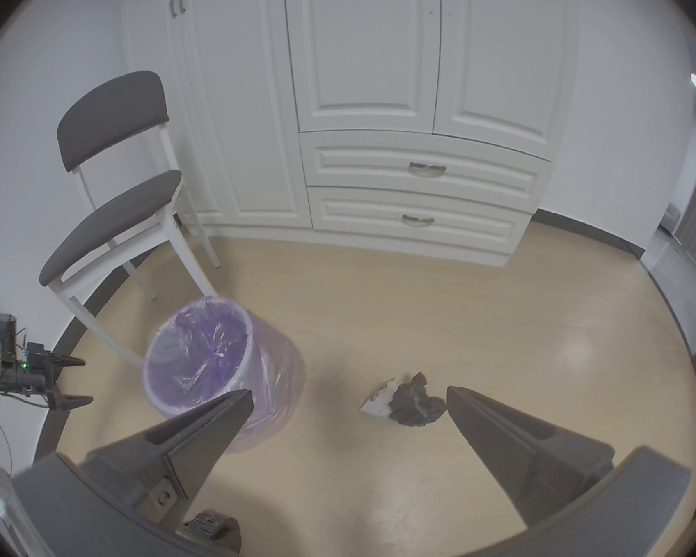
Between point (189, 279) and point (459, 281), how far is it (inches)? Roughly 42.9 inches.
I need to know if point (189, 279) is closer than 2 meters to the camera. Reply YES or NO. YES.
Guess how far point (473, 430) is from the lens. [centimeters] Roughly 6.5 centimeters.
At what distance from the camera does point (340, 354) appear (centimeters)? Roughly 54.9 centimeters.
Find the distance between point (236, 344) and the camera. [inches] Roughly 14.7 inches.
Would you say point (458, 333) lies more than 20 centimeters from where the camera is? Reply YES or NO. YES.
